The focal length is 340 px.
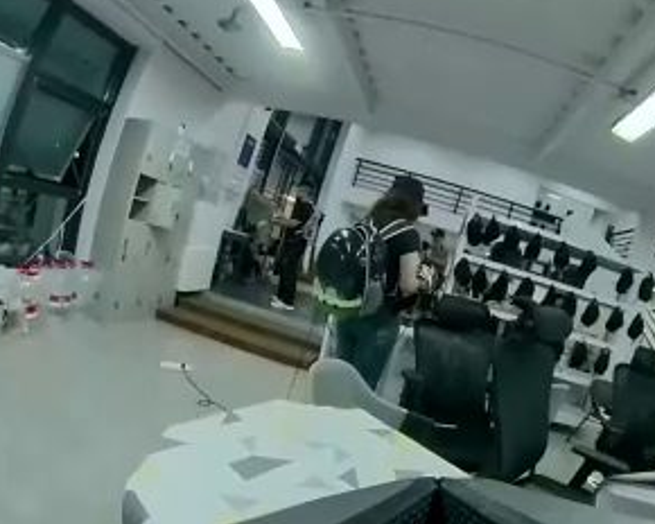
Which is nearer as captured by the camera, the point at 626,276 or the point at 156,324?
the point at 626,276

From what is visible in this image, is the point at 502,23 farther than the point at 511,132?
No

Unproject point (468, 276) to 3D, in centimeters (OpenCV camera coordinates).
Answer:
(123.3, 11.4, 284.5)

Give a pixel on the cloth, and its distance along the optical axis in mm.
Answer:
(272, 466), 623 mm

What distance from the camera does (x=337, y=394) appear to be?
1168 mm

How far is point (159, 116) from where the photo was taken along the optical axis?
3650 mm

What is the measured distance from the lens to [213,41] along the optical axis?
347.8 cm

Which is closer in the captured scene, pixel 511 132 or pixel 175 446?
pixel 175 446

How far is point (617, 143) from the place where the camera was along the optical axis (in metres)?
2.401

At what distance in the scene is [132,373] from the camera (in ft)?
7.705

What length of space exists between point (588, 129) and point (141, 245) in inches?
170.93

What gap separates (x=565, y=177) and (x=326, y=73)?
2.831 meters

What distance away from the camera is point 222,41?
11.251 ft

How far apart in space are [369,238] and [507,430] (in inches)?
42.26

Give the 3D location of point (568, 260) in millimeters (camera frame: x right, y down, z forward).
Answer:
(2138, -66, 2571)

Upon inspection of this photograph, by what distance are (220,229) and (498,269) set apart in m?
3.306

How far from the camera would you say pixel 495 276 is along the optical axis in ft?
9.179

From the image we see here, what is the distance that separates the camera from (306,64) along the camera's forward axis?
11.242ft
